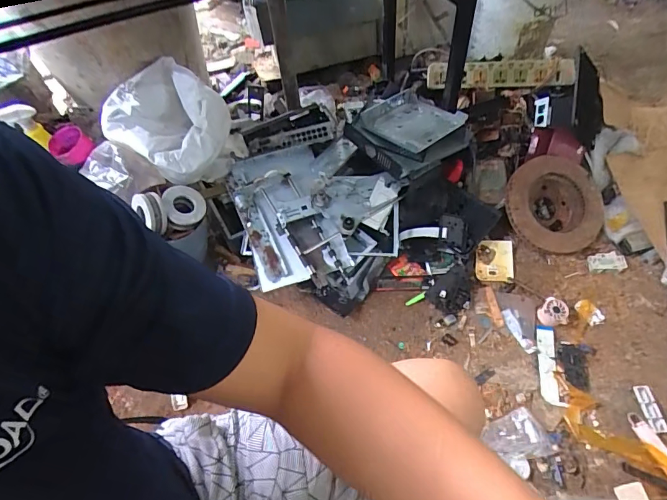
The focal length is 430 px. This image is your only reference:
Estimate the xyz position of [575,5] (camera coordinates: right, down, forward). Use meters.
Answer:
(0.953, -0.965, 1.693)

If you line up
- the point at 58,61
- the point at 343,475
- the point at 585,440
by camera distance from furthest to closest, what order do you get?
the point at 58,61 > the point at 585,440 > the point at 343,475

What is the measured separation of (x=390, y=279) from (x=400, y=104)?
482mm

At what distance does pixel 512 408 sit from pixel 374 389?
74.3cm

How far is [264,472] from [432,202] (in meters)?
0.776

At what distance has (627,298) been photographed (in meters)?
1.000

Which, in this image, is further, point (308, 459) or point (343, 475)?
point (308, 459)

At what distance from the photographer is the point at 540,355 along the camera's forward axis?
37.04 inches

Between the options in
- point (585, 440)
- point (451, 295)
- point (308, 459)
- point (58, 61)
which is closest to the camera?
point (308, 459)

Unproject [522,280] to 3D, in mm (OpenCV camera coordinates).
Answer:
(456, 74, 1037)

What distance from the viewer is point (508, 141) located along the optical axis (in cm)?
113.0

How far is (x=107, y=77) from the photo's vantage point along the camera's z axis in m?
1.108

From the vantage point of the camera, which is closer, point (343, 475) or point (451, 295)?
point (343, 475)

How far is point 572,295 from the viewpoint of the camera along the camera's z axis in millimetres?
1016

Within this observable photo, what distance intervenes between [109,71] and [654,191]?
56.23 inches

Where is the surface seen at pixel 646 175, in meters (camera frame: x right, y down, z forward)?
(0.823, -0.197, 1.129)

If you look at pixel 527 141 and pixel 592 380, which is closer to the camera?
pixel 592 380

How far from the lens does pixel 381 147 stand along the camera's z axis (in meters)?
1.073

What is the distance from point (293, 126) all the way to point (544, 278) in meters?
0.811

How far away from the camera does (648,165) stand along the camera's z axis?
114.2 centimetres

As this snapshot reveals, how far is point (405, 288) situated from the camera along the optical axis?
3.441 feet

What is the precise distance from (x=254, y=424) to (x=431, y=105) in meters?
0.974

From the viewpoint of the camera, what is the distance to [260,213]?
1044mm
